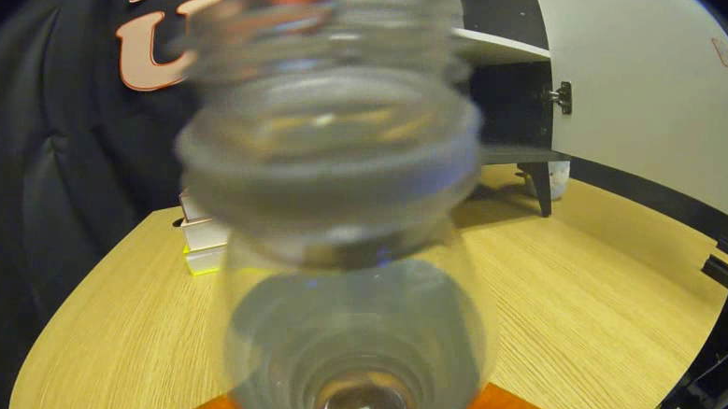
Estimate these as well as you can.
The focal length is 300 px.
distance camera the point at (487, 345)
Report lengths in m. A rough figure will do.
roughly 0.19 m
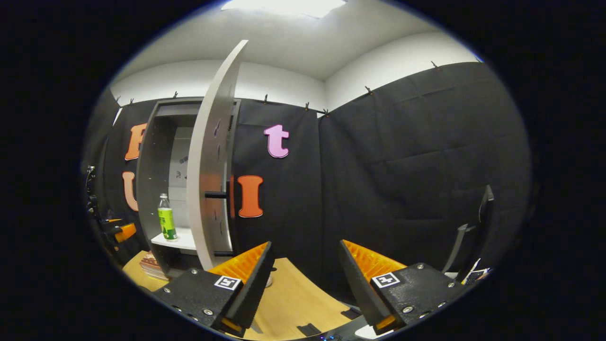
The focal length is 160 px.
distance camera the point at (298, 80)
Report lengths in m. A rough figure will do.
roughly 2.05 m
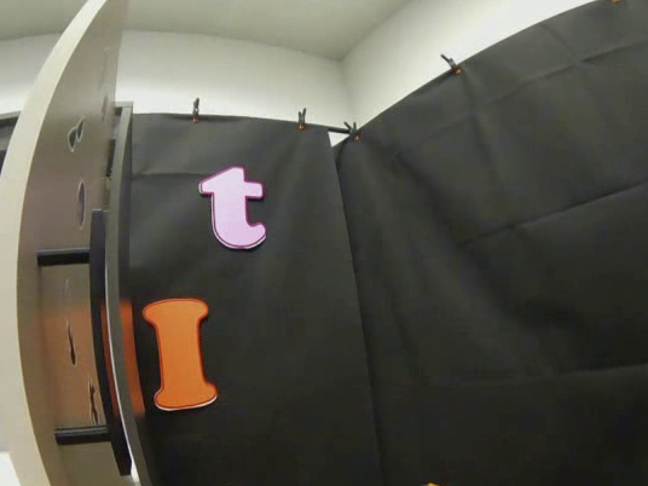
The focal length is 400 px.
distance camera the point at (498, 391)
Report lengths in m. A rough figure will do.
roughly 0.73 m
